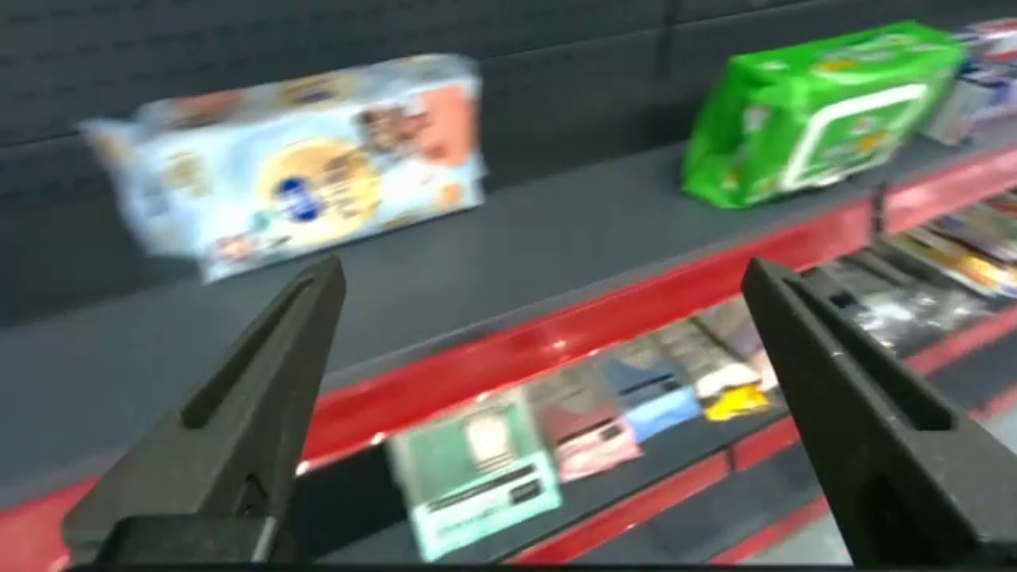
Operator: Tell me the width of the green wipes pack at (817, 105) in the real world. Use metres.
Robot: It's about 0.107 metres across.
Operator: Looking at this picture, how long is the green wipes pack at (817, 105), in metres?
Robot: Somewhere around 0.194 metres.
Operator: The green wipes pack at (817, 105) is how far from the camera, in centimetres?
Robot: The camera is 35.5 centimetres from the green wipes pack at (817, 105).
